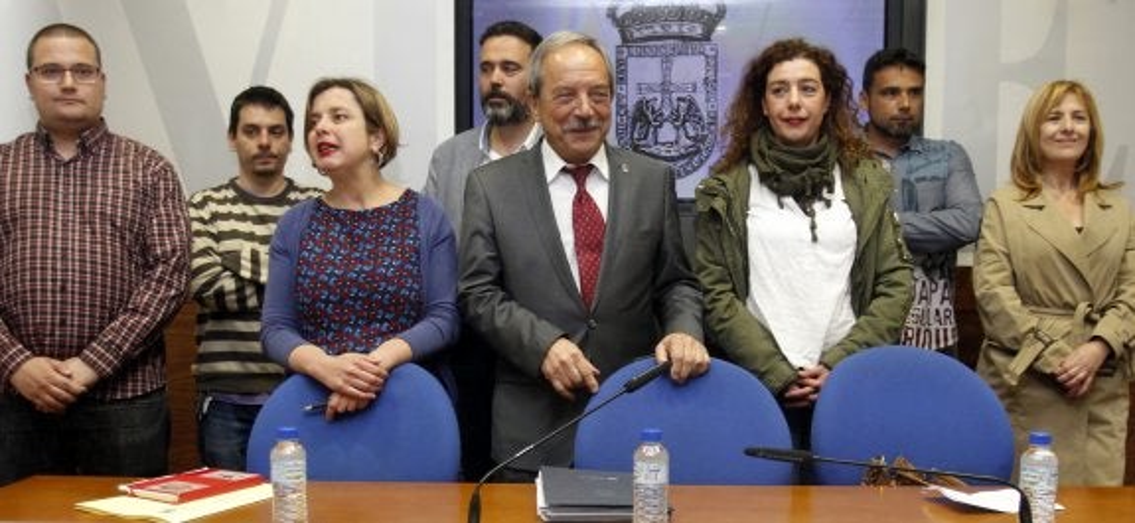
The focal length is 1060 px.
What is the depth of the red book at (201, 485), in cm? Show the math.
Opposite edges: (119, 489), (265, 478)
True span ≈ 25.2 cm
Span in the image = sqrt((265 - 119)^2 + (489 - 478)^2) = 146 px
Distance from the camera = focal length * true span / span in the image = 1060 * 25.2 / 146 = 183.0 cm
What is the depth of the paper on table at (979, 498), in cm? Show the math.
Opposite edges: (927, 489), (1018, 493)
True span ≈ 15.0 cm
Span in the image = sqrt((1018 - 927)^2 + (493 - 489)^2) = 91 px
Distance from the camera = focal length * true span / span in the image = 1060 * 15.0 / 91 = 174.7 cm
